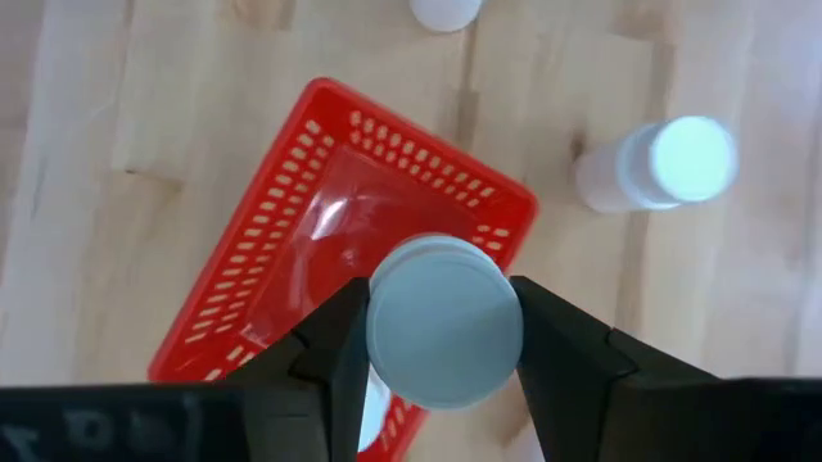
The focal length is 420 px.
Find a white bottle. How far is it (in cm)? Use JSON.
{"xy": [669, 167], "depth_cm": 17.1}
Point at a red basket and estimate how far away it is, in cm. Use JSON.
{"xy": [355, 161], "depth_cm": 23.3}
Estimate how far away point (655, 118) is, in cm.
24.2
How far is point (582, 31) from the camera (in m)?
0.240
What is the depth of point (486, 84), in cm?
23.8
